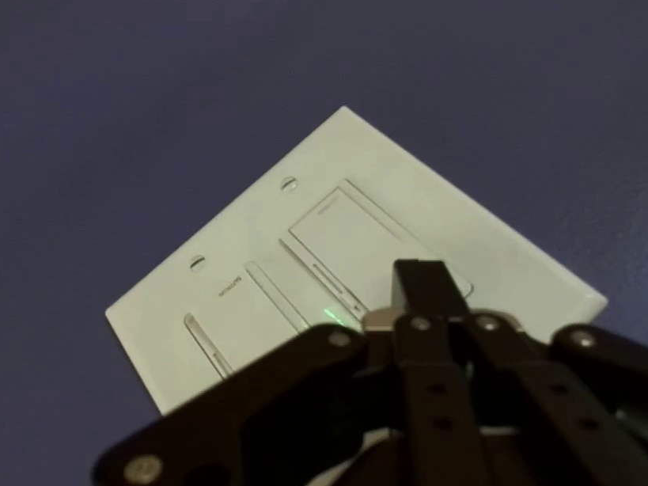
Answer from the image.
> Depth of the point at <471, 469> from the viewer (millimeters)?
around 77 millimeters
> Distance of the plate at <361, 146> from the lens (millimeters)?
around 223 millimeters
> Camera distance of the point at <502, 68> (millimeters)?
around 221 millimeters
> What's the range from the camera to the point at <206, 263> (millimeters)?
around 221 millimeters
